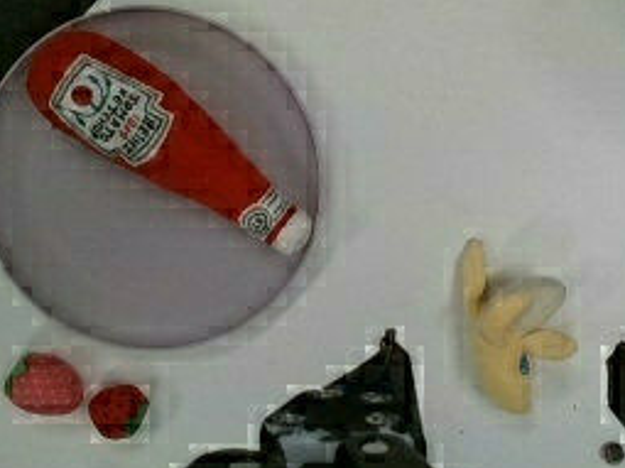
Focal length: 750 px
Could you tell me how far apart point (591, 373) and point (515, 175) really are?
approximately 0.156 m
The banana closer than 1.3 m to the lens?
yes
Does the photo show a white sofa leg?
no
